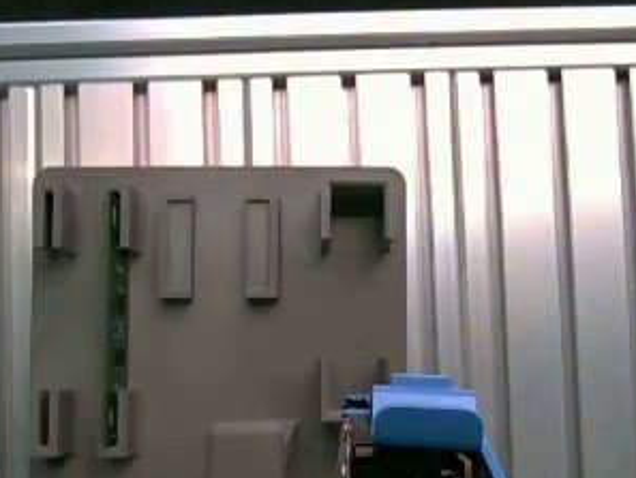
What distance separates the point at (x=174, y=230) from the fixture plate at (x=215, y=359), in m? They're about 0.07 metres apart.
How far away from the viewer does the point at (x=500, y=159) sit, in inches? Depth: 19 inches.
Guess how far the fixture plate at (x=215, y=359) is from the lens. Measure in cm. 46 centimetres from the camera.
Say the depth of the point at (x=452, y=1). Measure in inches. It's roughly 53 inches from the lens.
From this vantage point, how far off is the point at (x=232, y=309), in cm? About 47 centimetres.
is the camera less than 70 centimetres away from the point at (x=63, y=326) yep
